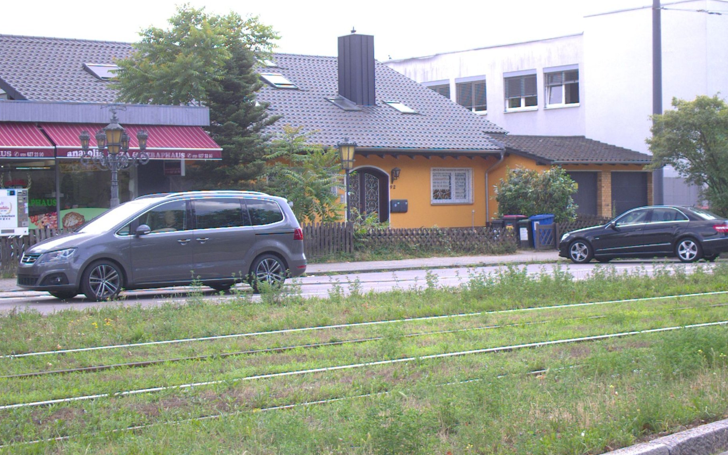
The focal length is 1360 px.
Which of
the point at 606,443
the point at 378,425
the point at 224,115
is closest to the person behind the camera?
the point at 606,443

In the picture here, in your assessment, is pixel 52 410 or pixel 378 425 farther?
pixel 52 410

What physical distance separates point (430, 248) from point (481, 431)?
97.7 feet

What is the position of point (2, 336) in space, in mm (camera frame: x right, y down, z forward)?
(-3815, 1140, 14318)

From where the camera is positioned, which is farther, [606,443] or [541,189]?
[541,189]

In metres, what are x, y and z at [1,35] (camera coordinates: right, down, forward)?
(-12.43, -6.56, 46.54)

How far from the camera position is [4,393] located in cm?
1070

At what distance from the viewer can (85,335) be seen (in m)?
14.4

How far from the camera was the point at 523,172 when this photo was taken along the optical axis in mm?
43239

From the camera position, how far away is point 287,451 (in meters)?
6.90

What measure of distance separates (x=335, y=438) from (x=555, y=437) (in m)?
1.30

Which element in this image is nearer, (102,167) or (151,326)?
(151,326)

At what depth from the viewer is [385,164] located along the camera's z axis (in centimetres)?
4654

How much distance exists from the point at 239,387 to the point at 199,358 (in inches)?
103

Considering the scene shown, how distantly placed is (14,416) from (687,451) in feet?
15.5

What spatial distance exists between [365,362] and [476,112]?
40885 millimetres

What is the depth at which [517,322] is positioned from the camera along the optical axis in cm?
1540

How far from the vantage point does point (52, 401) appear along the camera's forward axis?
33.6 feet

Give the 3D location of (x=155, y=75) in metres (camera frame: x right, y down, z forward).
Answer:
(-5.88, -4.24, 38.14)

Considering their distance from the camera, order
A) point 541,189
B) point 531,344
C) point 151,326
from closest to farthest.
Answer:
point 531,344 → point 151,326 → point 541,189

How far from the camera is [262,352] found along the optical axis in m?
13.5

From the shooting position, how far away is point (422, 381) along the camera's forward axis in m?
11.1

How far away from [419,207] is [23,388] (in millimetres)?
37005
